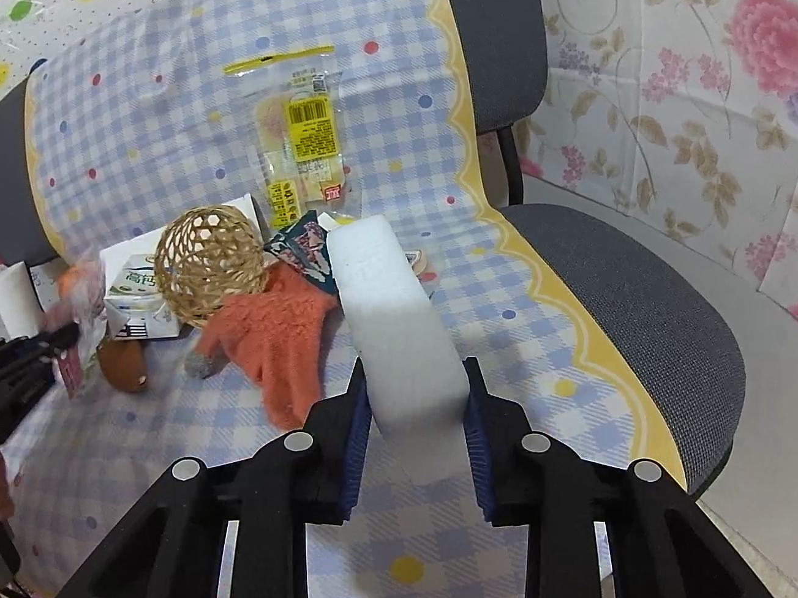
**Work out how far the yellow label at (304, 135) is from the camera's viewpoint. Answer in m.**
The yellow label at (304, 135) sits about 0.372 m away.

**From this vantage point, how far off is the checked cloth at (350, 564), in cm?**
13.8 cm from the camera.

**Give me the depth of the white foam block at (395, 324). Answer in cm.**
Looks like 12.3 cm.

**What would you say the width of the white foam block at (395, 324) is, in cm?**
I'd put it at 2.9 cm.

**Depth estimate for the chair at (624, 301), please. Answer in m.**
Somewhere near 0.246 m.

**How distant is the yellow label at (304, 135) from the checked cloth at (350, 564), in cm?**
approx 37.9 cm

